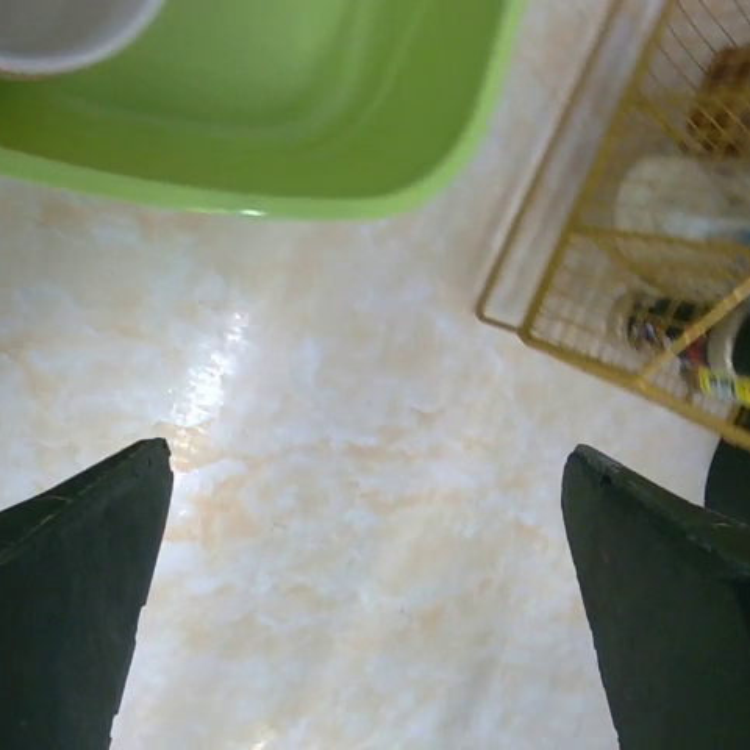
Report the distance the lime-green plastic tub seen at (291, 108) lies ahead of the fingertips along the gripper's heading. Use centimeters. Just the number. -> 21.1
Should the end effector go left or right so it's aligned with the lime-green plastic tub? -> left
